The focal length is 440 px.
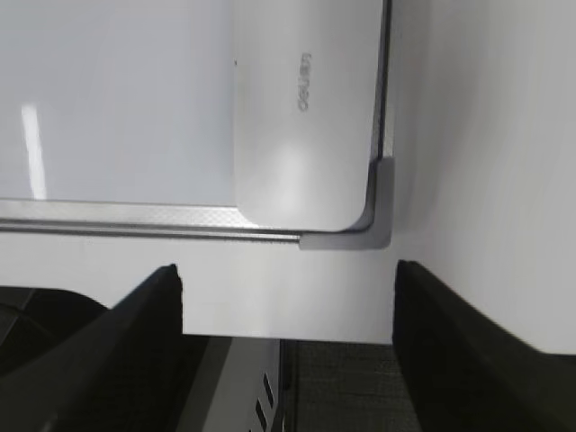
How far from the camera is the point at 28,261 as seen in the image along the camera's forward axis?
0.259 m

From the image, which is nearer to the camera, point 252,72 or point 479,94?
point 252,72

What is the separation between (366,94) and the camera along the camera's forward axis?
18.6 cm

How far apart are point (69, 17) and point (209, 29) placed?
0.070 m

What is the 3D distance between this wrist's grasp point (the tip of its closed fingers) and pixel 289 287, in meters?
0.132

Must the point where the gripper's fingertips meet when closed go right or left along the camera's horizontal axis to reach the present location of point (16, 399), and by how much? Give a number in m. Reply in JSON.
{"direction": "left", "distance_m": 0.039}

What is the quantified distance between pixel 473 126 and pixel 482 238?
6.0 cm

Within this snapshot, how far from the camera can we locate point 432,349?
93mm

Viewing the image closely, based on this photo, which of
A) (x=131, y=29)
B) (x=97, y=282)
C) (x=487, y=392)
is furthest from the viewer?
(x=97, y=282)

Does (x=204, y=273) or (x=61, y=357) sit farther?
(x=204, y=273)

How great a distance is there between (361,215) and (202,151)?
0.089 metres

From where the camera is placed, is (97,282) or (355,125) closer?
(355,125)

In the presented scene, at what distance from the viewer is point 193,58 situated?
0.221 meters

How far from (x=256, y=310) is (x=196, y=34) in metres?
0.153

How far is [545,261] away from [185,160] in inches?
7.82

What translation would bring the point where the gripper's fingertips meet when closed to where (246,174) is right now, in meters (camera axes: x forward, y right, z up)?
(0.079, -0.019, 0.037)

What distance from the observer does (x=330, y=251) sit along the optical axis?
24.5 centimetres

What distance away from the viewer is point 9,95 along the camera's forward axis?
0.233m

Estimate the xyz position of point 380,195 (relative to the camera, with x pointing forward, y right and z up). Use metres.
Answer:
(0.221, 0.045, 0.002)

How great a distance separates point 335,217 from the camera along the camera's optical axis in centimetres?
20.3

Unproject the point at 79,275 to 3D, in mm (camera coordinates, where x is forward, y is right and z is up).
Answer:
(259, -122, -44)

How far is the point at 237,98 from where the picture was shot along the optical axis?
192 millimetres

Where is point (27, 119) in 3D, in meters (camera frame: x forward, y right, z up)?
(0.235, -0.138, 0.042)

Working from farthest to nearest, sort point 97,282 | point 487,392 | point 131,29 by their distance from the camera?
1. point 97,282
2. point 131,29
3. point 487,392

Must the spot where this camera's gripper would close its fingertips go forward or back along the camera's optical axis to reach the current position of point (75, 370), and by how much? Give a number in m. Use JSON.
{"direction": "back", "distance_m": 0.049}

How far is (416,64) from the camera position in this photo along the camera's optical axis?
220 mm

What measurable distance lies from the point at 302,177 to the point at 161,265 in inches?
4.26
